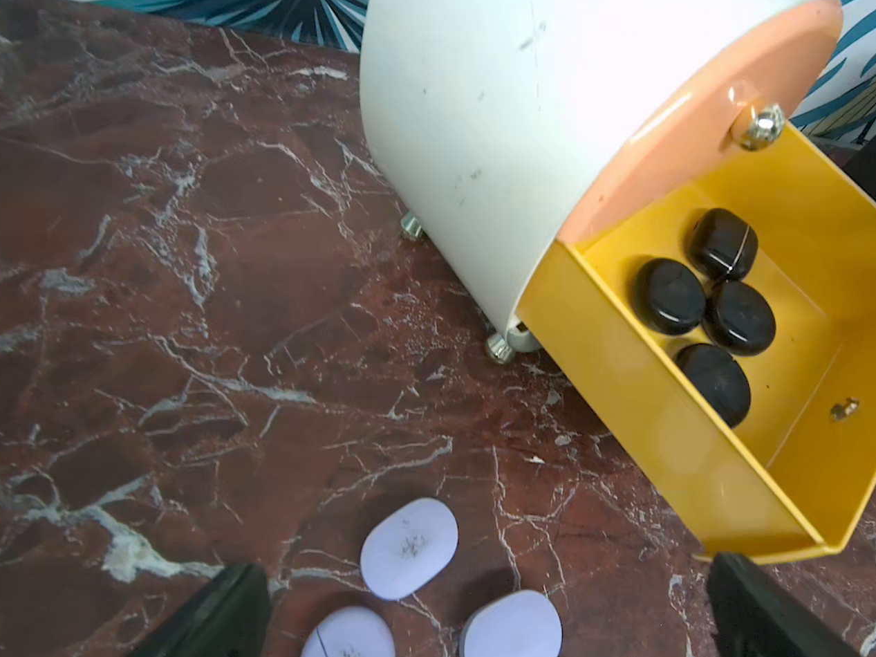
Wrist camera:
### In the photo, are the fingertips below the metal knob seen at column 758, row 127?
yes

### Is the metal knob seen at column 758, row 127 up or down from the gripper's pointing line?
up

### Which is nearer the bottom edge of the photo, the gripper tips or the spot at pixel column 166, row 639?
the spot at pixel column 166, row 639

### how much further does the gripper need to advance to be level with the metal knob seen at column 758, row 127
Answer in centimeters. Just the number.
16.9

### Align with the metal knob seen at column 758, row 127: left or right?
right

